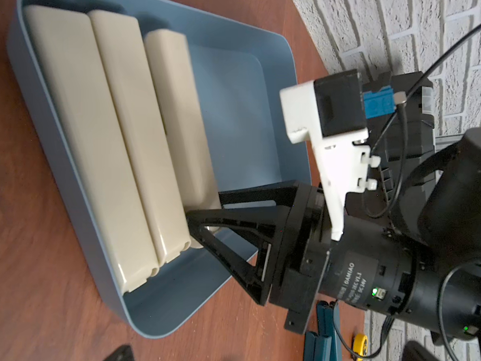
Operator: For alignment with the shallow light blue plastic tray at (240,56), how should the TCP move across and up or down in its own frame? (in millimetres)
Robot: left 35 and up 80
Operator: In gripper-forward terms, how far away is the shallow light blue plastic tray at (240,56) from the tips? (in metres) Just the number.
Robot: 0.278
